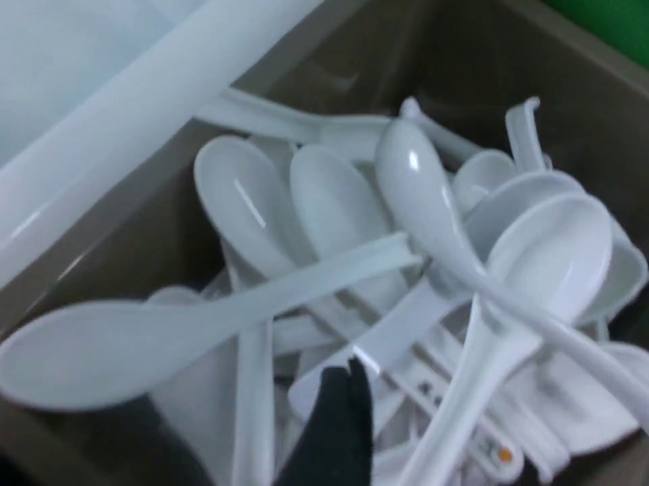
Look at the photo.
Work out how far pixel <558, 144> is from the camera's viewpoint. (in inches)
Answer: Estimated at 12.0 in.
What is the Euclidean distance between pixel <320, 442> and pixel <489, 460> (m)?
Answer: ~0.150 m
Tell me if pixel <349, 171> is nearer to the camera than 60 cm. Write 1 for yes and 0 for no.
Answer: 1
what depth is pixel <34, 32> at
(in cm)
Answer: Estimated at 34.4 cm.
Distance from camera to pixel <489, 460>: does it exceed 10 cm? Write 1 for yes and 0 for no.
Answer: 1
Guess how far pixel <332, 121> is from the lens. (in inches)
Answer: Roughly 10.4 in from the viewpoint.
